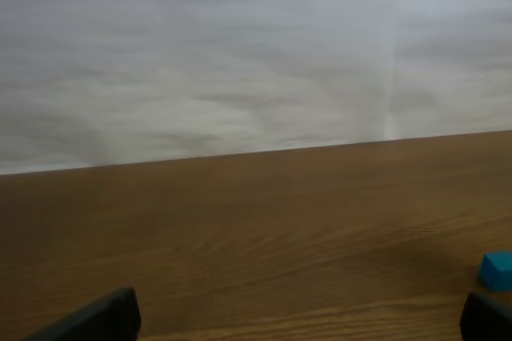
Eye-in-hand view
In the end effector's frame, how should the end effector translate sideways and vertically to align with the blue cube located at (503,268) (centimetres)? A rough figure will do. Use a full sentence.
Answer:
The in-plane displacement from the gripper axis to the blue cube located at (503,268) amounts to 18 cm right and 13 cm down.
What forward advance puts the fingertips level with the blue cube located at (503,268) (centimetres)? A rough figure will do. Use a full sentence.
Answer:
Only counting the approach direction, the blue cube located at (503,268) is forward of the fingertip plane by 19 cm.
